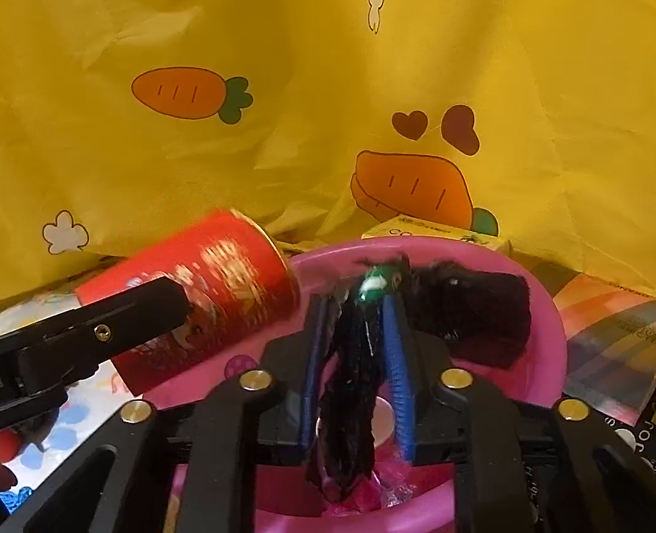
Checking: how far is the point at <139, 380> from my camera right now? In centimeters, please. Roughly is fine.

Roughly 14 cm.

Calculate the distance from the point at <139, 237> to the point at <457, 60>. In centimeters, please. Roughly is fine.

Roughly 45 cm.

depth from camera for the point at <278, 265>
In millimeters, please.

Roughly 163 mm.

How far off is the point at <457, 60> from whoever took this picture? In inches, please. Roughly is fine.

Roughly 11 in.

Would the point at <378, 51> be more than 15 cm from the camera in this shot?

Yep.

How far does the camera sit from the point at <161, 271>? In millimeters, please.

Roughly 147 mm.

